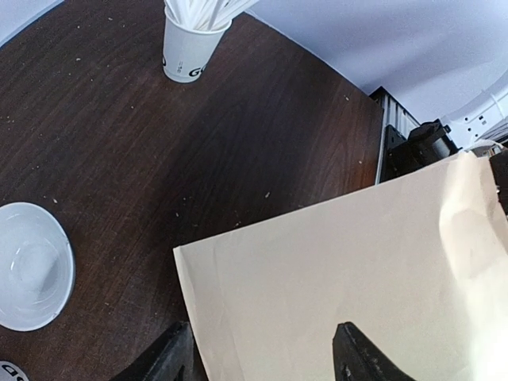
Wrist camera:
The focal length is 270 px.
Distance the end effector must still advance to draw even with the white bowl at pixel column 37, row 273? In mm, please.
90 millimetres.
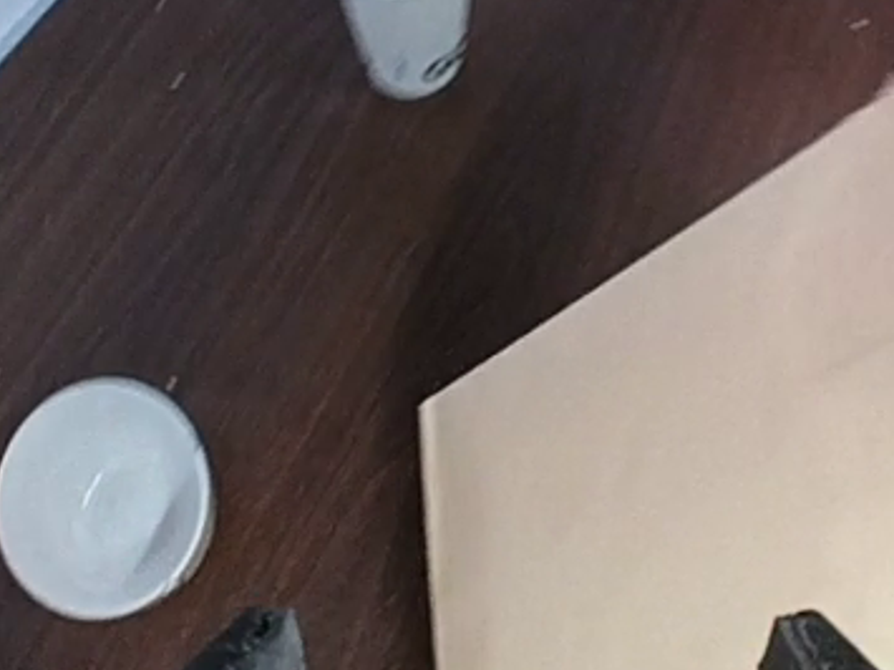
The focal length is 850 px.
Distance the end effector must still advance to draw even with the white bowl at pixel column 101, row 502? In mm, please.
232 millimetres.
